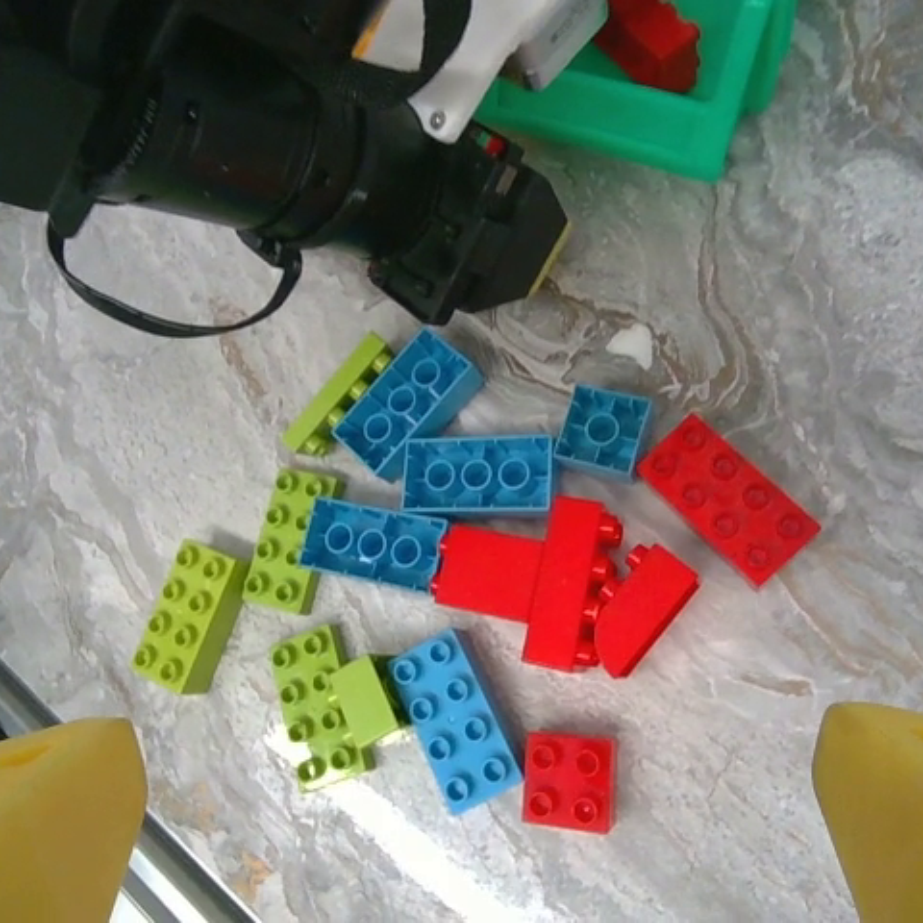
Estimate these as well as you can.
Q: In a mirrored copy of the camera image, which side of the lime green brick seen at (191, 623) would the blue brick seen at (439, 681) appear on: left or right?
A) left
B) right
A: A
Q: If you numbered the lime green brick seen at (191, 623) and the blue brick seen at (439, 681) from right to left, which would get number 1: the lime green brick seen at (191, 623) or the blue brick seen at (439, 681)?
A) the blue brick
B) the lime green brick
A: A
